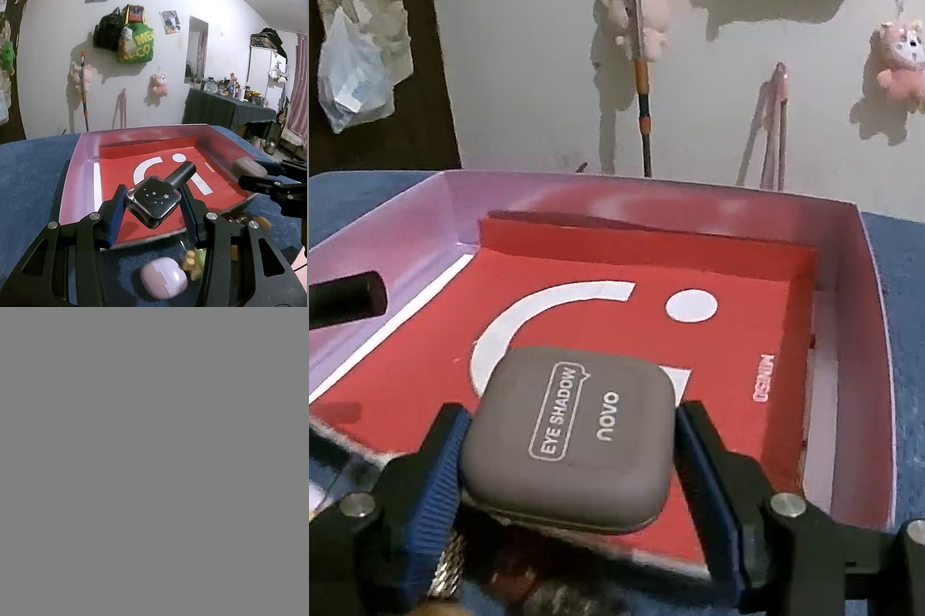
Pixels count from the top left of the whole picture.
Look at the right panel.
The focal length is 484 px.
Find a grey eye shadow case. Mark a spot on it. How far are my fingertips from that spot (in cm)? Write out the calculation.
Where the fingertips would meet: at (574, 423), depth: about 12.9 cm
Grey eye shadow case: at (572, 438), depth: about 10.1 cm
Forward = object depth - fingertip depth = 10.1 - 12.9 = -2.8 cm
Right of the fingertips: about -0.1 cm
Down from the fingertips: about -0.5 cm
Straight-line distance = sqrt(forward^2 + right^2 + down^2) = sqrt((-2.8)^2 + (-0.1)^2 + (-0.5)^2) = 2.8 cm
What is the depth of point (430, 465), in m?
0.089
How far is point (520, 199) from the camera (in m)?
0.362
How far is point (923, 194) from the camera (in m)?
1.168
